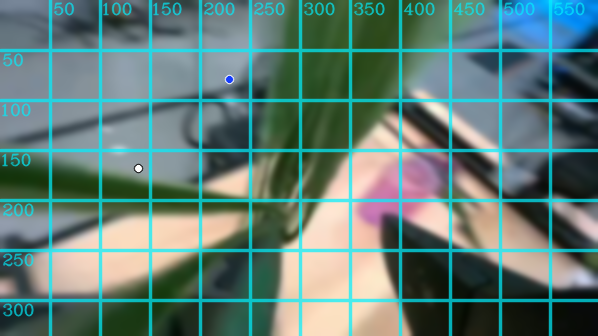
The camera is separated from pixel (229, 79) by 2.07 m.
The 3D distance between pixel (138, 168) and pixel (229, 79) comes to 0.95 m.
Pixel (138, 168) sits 1.40 m from the camera.
